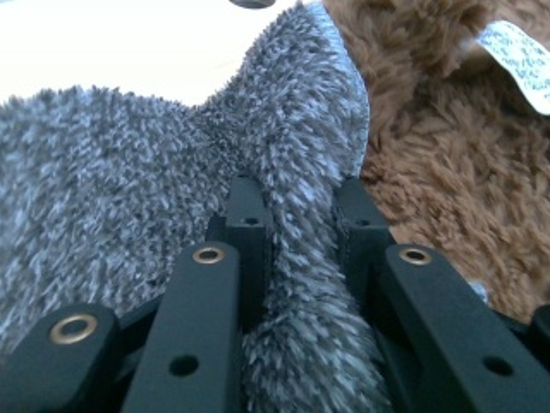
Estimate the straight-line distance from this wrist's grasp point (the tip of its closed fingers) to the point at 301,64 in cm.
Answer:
3.7

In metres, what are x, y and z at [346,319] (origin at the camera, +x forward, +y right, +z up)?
(0.081, 0.016, -0.025)

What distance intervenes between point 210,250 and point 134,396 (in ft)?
0.120

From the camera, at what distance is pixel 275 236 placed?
0.094 metres

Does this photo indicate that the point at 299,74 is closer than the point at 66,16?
Yes

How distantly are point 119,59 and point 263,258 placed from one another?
0.271 metres

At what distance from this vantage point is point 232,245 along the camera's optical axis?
0.086 metres

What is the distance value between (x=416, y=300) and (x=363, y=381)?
2.0cm

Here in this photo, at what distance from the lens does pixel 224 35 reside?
0.326 meters

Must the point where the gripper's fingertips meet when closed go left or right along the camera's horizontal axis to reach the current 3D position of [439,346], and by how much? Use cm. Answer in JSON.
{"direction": "right", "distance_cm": 2.2}

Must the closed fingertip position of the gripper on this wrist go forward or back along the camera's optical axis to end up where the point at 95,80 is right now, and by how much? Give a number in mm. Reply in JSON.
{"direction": "forward", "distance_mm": 168}

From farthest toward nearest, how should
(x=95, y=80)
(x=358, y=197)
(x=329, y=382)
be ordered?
1. (x=95, y=80)
2. (x=358, y=197)
3. (x=329, y=382)

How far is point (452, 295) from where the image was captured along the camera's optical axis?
0.067 meters

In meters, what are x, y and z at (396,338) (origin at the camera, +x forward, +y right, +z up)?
(0.074, 0.024, -0.026)

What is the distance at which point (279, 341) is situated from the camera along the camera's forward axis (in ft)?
0.274

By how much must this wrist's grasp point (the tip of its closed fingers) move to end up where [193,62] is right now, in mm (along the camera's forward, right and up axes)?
(192, -69, 111)

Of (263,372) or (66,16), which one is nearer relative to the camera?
(263,372)

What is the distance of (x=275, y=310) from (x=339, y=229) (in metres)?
0.024

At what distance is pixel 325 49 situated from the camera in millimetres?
109

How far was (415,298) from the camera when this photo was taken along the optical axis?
66mm

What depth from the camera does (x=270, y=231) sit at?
9.2 centimetres

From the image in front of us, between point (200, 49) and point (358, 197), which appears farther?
point (200, 49)

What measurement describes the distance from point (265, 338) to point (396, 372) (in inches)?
1.17

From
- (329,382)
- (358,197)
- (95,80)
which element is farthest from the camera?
(95,80)

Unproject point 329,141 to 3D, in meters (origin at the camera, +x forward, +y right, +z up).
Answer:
(0.101, 0.015, 0.017)

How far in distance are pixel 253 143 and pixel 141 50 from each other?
9.56 inches

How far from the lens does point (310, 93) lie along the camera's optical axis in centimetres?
10.3
